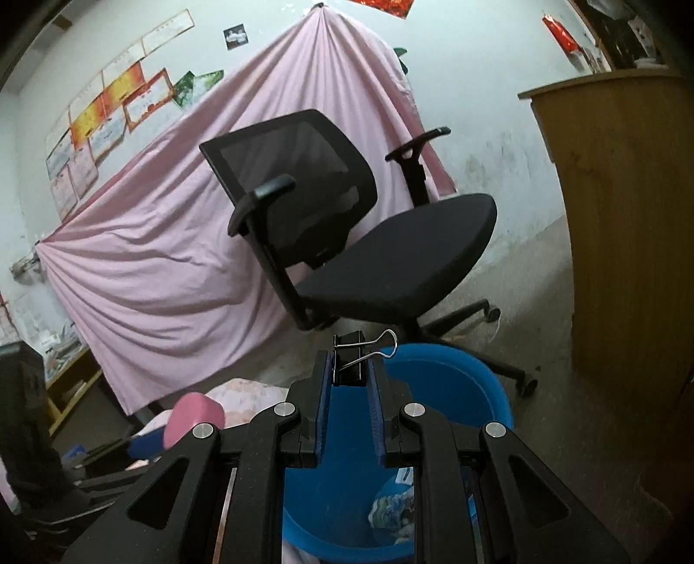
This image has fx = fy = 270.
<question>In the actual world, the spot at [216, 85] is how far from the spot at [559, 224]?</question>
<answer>About 191.6 centimeters apart.</answer>
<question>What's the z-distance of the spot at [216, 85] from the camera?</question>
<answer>It's about 73.5 centimeters away.</answer>
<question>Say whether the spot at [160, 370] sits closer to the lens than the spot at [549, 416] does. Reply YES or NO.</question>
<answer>NO</answer>
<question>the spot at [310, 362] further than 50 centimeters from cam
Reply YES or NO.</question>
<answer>YES</answer>
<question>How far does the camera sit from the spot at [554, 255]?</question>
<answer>The camera is 100.9 centimeters from the spot at [554, 255].</answer>
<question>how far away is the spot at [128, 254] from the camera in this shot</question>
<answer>Estimated at 86.4 centimeters.</answer>
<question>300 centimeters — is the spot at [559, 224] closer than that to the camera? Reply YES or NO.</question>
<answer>YES</answer>
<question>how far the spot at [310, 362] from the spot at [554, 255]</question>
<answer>Just about 132.2 centimeters.</answer>
